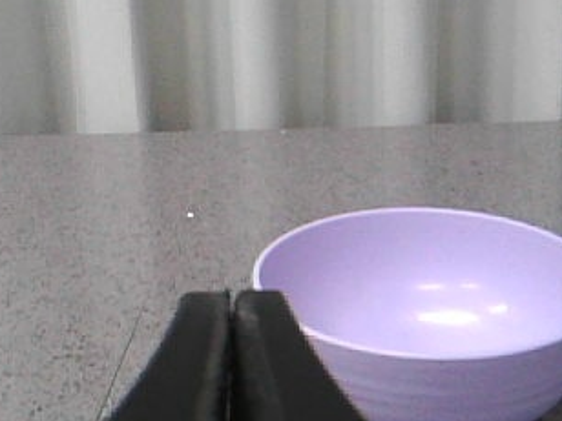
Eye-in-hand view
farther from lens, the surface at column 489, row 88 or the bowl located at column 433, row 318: the surface at column 489, row 88
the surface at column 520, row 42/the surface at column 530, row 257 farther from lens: the surface at column 520, row 42
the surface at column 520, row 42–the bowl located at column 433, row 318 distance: 42.8 centimetres
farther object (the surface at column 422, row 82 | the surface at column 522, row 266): the surface at column 422, row 82
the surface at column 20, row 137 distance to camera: 77.6 centimetres
